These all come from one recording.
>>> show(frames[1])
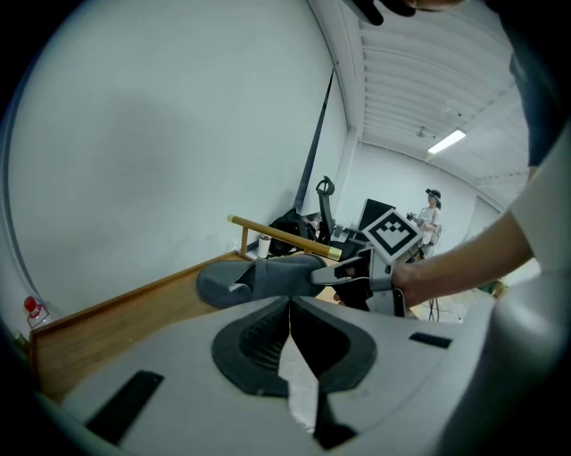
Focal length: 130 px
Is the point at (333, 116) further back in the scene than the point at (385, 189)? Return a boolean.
False
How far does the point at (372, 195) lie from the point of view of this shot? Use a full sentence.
In this image, the depth of the point at (372, 195) is roughly 3.27 meters.
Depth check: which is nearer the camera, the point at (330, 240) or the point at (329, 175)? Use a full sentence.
Of the point at (330, 240) and the point at (329, 175), the camera is closer to the point at (330, 240).
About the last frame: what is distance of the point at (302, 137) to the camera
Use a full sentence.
The point at (302, 137) sits 1.06 meters from the camera.
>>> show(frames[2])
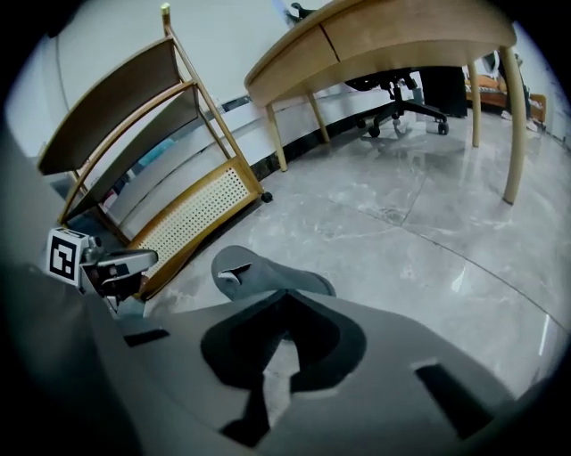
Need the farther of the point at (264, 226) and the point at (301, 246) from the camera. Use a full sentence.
Comparing the point at (264, 226) with the point at (301, 246), the object at greater depth is the point at (264, 226).
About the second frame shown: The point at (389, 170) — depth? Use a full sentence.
The point at (389, 170) has a depth from the camera of 0.34 meters.
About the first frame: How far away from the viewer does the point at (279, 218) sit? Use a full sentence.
Looking through the camera, the point at (279, 218) is about 1.04 meters away.
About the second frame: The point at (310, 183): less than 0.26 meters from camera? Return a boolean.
False
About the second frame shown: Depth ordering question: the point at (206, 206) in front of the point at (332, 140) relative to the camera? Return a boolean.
True
